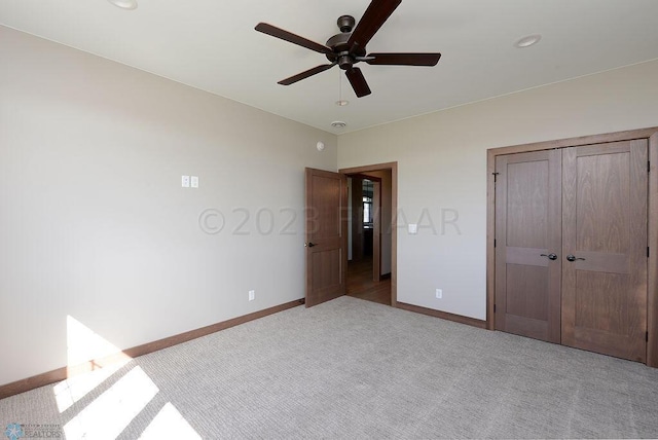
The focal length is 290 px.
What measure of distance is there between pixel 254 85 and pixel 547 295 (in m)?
3.93

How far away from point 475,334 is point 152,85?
4411 mm

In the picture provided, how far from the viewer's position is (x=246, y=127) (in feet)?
12.3

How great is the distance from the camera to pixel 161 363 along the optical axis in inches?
107

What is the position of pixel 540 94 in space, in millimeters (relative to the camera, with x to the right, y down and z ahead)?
(2298, -1370, 3160)

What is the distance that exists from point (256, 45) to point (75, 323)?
2.83 m

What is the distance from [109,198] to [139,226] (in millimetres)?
354

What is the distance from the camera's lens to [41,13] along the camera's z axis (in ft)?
6.76

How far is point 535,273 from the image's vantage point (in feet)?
10.6

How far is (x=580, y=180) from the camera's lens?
2957mm

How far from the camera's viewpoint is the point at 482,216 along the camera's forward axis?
11.6ft

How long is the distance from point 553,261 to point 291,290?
129 inches

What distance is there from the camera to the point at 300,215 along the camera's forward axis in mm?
4469

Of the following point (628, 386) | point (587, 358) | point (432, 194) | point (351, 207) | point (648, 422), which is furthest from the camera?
point (351, 207)

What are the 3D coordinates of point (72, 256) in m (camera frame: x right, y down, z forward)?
(-2.19, 0.31, 2.48)

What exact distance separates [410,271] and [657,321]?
2385mm

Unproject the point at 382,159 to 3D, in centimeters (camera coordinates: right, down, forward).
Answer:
(83, -93, 448)

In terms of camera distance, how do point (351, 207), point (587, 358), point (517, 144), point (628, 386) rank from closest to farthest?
point (628, 386), point (587, 358), point (517, 144), point (351, 207)

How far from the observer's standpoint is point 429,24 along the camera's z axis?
7.06 feet

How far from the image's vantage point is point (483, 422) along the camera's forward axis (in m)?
1.93

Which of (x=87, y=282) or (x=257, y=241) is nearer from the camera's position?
(x=87, y=282)

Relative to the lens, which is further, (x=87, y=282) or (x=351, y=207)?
(x=351, y=207)

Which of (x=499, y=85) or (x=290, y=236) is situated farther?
(x=290, y=236)
